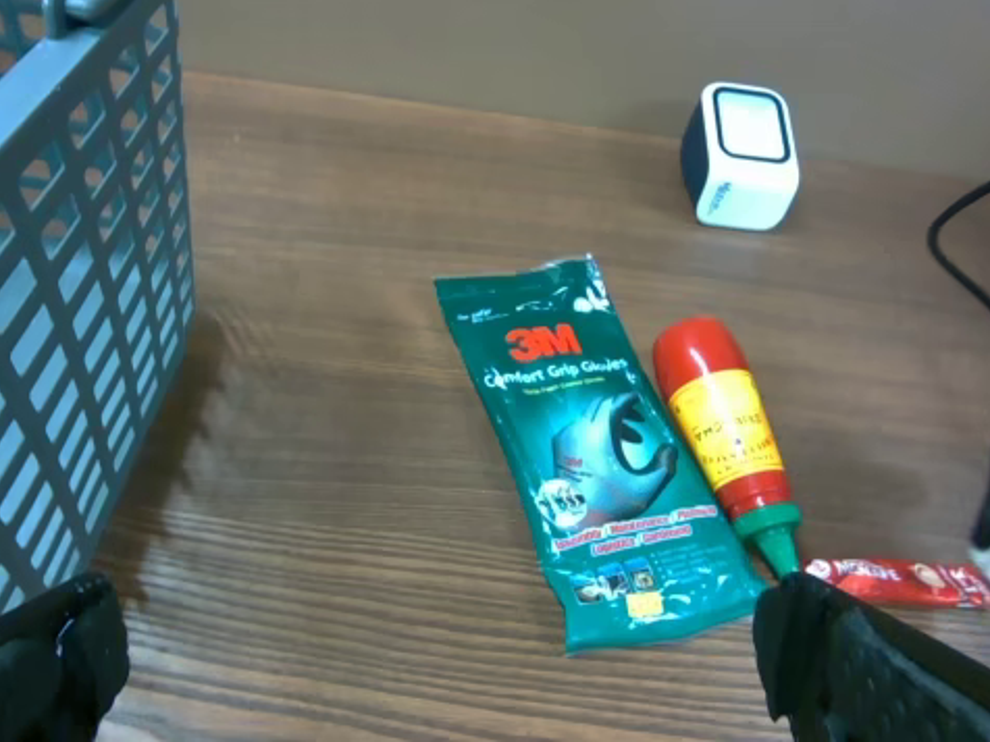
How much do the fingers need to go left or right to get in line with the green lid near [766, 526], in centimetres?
19 right
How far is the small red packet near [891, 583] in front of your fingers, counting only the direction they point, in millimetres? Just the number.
247
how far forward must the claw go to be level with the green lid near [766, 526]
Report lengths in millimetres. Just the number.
256
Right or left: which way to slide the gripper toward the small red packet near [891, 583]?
right
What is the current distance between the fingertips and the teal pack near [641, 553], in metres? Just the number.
0.33
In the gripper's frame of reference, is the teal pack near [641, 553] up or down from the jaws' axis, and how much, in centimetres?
20 down
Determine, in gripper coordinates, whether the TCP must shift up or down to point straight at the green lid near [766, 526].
down
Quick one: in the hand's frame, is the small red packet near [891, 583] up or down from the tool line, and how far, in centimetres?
23 down
